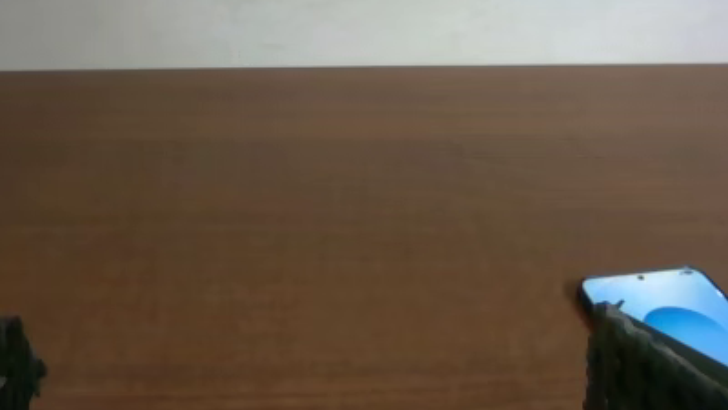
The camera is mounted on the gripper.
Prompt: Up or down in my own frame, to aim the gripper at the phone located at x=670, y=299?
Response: Down.

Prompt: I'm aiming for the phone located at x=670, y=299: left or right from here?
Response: Right.

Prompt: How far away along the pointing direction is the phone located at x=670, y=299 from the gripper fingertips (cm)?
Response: 17.9 centimetres.

